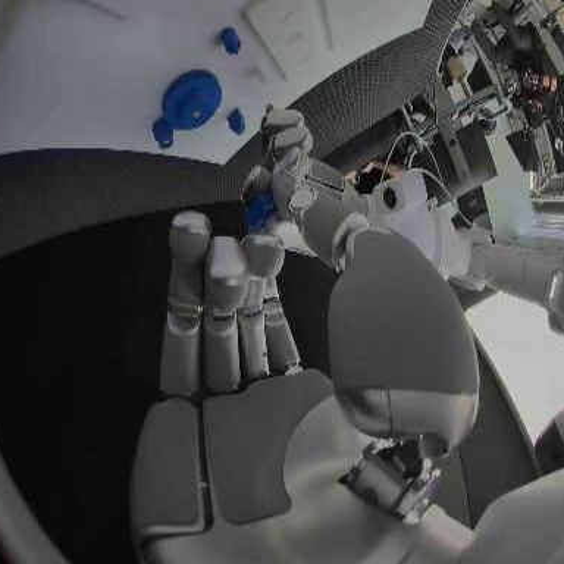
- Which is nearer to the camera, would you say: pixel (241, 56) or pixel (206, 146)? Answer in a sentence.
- It looks like pixel (241, 56) is nearer.
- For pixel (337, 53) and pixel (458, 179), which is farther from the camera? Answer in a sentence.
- That's pixel (458, 179).
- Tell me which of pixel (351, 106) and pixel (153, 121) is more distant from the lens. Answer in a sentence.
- I'd go with pixel (351, 106).
